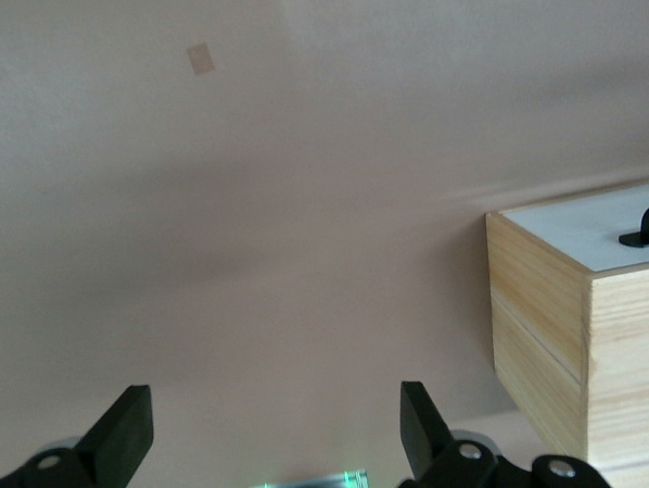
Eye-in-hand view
### How far forward must the end effector still travel before its fingertips draw even with the box near (568,287)? A rough figure will do.
0.21 m in the pointing direction.

### Does the end effector have to travel left to line up with the box near (568,287)?
No.

